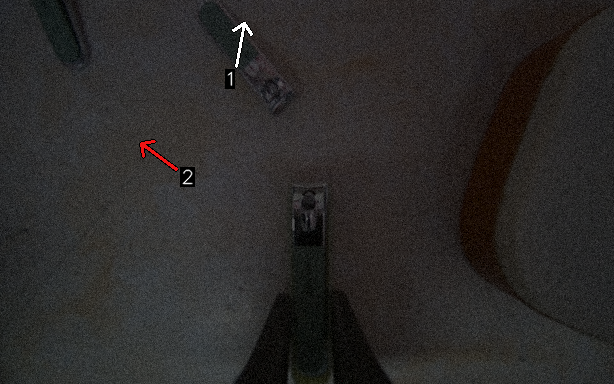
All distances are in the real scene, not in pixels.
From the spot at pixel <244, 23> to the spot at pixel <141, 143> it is 7.2 cm.
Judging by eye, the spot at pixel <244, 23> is 10.1 cm from the camera.
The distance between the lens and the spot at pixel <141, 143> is 10.3 cm.
